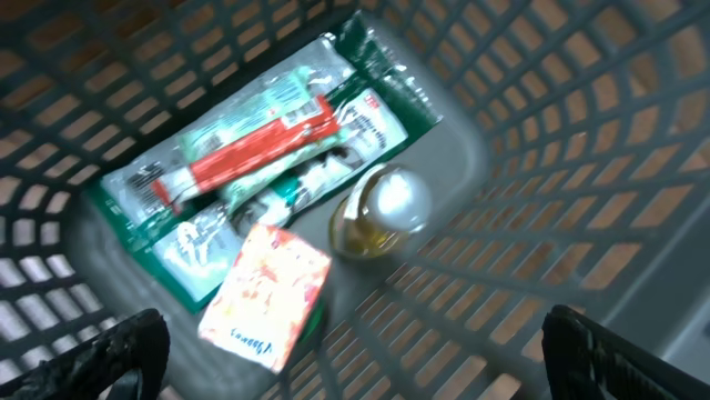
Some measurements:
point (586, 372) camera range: 7.6 centimeters
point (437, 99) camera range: 35.7 centimeters
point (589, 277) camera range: 14.6 centimeters
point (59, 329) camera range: 23.3 centimeters
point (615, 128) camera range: 22.0 centimeters
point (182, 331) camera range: 30.3 centimeters
